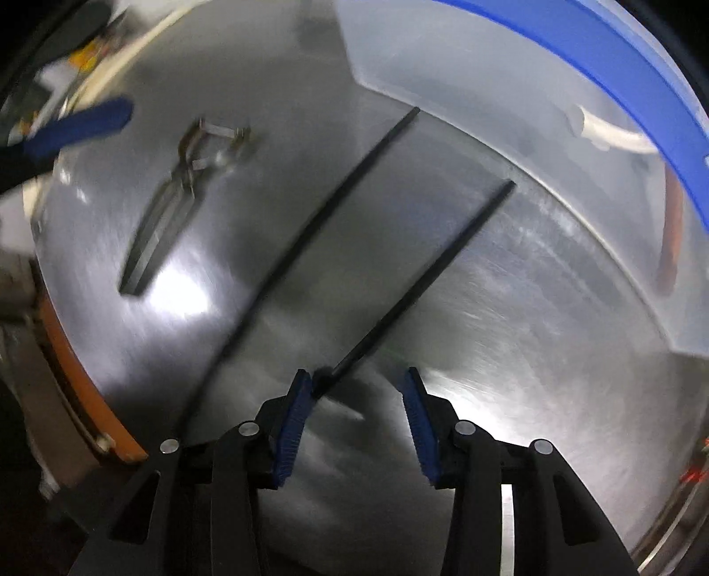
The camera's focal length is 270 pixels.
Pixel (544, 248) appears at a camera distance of 0.123 m.
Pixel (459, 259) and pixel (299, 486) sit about 0.154 m from each other.
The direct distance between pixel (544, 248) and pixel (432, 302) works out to 0.076 m.
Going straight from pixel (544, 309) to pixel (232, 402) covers 0.181 m.
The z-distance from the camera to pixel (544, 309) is 0.121 m.
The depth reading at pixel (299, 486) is 0.128 m.
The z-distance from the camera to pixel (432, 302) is 0.128 m.
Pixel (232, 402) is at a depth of 0.135 m.
